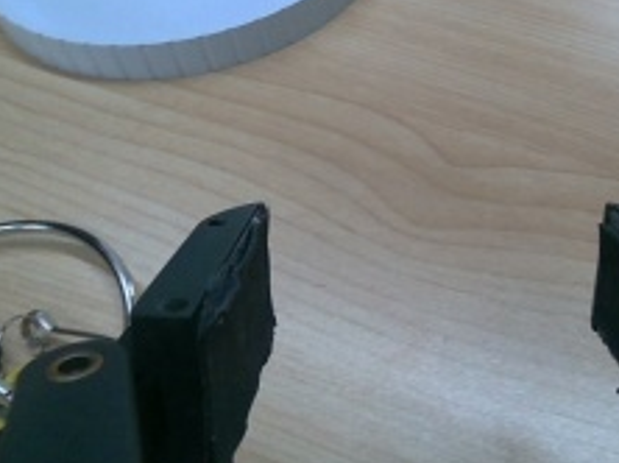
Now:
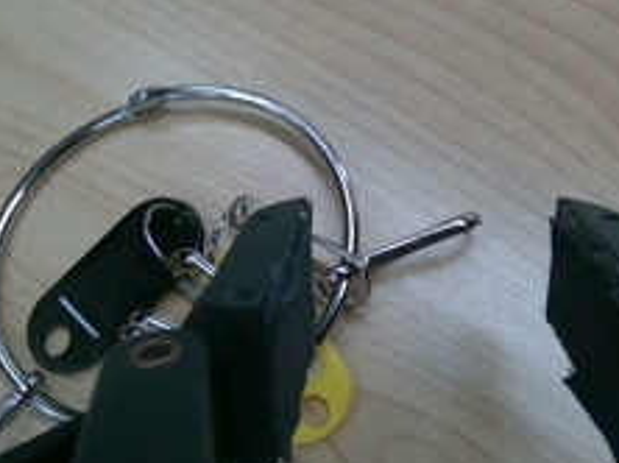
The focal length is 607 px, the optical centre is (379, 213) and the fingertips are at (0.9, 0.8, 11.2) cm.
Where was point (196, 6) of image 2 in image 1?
[12, 159]
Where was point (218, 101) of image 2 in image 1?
[25, 234]
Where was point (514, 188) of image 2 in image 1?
[289, 264]
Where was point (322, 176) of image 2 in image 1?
[117, 284]
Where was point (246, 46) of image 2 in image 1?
[54, 184]
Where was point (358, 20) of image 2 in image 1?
[154, 147]
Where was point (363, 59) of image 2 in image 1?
[157, 178]
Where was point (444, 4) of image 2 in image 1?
[229, 121]
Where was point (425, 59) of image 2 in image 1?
[211, 170]
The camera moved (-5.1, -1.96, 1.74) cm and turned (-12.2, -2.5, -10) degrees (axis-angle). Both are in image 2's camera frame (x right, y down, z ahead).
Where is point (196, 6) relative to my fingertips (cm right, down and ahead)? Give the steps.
Same point in image 1: (12, 159)
Lens distortion: small
Without the rotation = (12, 159) rotated by (12.2, 2.5, 10) degrees = (55, -36)
Shift in x = 55 − 196 = -141 px
Pixels from centre = 55 − 379 = -324 px
Depth = (focal length × move right − pixels from centre × move ahead) / shift = (607 × (-5.1) − (-324) × 1.74) / (-141) = (-3095.7 − (-563.76)) / (-141) = -2531.94 / (-141) = 18.0 cm
Right of the camera = (x − centre x) × depth / focal length = (196 − 379) × 18.0 / 607 = -5.4 cm
Down from the camera = (y − centre y) × depth / focal length = (6 − 213) × 18.0 / 607 = -6.1 cm
Offset = (right, down, depth) − fingertips = (-5.4, -6.1, 18.0) − (0.9, 0.8, 11.2) = (-6.3, -6.9, 6.8) cm
If I closed now, would that point be between the fingertips? no
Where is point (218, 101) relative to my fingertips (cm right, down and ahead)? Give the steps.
Same point in image 1: (25, 234)
Lens distortion: small
Without the rotation = (25, 234) rotated by (12.2, 2.5, 10) degrees = (64, 45)
Shift in x = 64 − 218 = -154 px
Pixels from centre = 64 − 379 = -315 px
Depth = (focal length × move right − pixels from centre × move ahead) / shift = (607 × (-5.1) − (-315) × 1.74) / (-154) = (-3095.7 − (-548.1)) / (-154) = -2547.6 / (-154) = 16.5 cm
Right of the camera = (x − centre x) × depth / focal length = (218 − 379) × 16.5 / 607 = -4.4 cm
Down from the camera = (y − centre y) × depth / focal length = (101 − 213) × 16.5 / 607 = -3.0 cm
Offset = (right, down, depth) − fingertips = (-4.4, -3.0, 16.5) − (0.9, 0.8, 11.2) = (-5.3, -3.8, 5.3) cm
If I closed now, would that point be between the fingertips? no
